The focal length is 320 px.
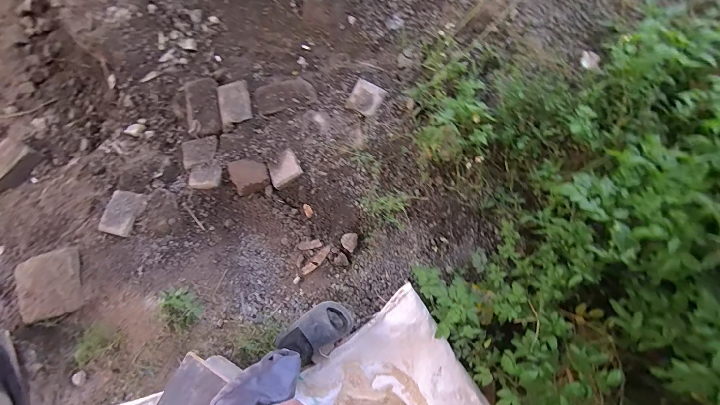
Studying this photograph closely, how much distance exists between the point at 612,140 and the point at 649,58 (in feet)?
0.620

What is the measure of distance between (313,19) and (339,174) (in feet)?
1.932

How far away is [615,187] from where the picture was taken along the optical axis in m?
0.663

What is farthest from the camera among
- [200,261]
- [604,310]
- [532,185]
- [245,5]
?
[245,5]

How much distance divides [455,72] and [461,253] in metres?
0.581

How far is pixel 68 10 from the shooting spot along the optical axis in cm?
117.9

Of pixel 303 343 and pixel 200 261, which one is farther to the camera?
pixel 200 261

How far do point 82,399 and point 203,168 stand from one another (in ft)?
2.563

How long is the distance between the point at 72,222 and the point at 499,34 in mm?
1543

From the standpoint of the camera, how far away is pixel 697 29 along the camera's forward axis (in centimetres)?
84.7

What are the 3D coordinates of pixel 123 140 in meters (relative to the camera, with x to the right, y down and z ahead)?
(-0.836, -0.221, 1.117)

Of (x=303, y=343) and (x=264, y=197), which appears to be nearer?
(x=303, y=343)

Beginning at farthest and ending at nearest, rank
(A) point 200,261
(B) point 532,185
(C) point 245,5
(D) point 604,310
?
(C) point 245,5 → (A) point 200,261 → (B) point 532,185 → (D) point 604,310

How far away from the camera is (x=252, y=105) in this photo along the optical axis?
106.1 centimetres

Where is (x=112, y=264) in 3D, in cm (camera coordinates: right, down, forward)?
(-76.6, 19.0, 97.9)

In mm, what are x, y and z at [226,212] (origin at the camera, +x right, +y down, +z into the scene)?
(-442, 32, 1046)

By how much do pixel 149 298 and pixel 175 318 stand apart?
10.1 centimetres

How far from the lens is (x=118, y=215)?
3.289 feet

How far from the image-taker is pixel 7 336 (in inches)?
36.39

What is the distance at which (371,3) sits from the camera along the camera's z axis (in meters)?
1.141

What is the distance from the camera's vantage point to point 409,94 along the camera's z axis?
104.4cm

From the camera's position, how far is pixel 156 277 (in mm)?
991

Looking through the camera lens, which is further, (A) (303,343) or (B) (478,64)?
(B) (478,64)
